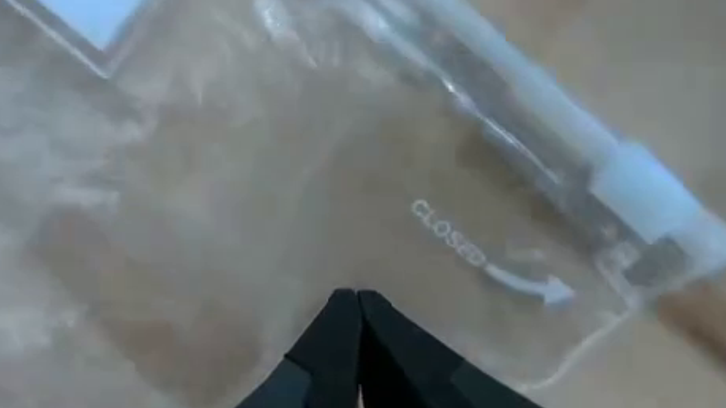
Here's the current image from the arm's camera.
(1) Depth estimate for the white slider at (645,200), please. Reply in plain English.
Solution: 8.8 cm.
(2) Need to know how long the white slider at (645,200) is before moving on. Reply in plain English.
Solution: 1.7 cm, roughly.
